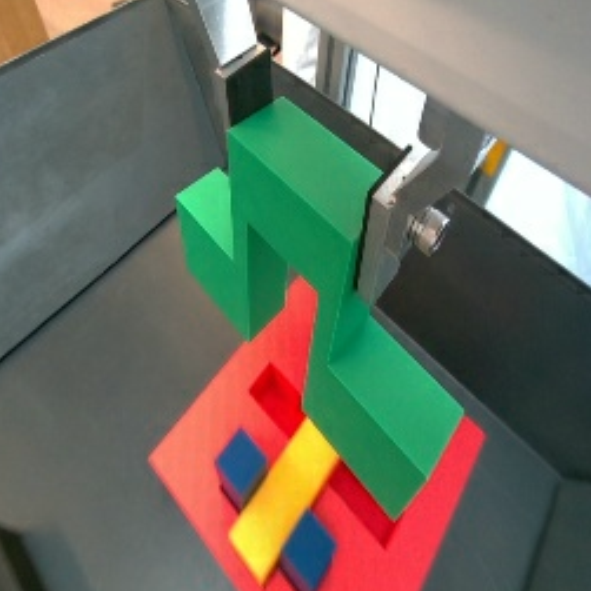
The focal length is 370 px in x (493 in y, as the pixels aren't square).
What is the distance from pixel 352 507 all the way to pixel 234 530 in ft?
0.436

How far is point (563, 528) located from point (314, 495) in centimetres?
26.0

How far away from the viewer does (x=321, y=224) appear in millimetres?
125

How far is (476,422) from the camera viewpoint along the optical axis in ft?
1.389

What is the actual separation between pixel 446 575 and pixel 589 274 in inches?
10.98

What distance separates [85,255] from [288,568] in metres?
0.381

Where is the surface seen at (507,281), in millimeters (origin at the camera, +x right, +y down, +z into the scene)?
(210, -11, 366)

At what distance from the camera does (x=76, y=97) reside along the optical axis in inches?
18.21

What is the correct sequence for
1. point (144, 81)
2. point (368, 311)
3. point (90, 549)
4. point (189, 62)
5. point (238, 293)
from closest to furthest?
point (368, 311), point (238, 293), point (90, 549), point (144, 81), point (189, 62)

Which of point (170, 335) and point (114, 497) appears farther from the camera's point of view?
point (170, 335)

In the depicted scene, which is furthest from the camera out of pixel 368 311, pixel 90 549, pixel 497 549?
pixel 497 549

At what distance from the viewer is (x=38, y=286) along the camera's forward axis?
438 millimetres

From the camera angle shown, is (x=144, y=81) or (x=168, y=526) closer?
(x=168, y=526)

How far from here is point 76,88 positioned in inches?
18.22

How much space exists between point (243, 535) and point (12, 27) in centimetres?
153.3

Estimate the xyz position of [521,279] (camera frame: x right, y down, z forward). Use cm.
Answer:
(21.7, -1.2, 35.4)

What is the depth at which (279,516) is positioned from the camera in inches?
11.56

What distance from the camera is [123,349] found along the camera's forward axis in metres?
0.436

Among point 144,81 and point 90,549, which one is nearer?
point 90,549

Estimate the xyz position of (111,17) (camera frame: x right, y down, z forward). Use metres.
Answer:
(-0.248, -0.282, 0.486)

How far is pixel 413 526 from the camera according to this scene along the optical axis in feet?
1.056

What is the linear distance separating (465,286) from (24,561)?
0.474m

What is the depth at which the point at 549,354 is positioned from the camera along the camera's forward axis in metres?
0.361
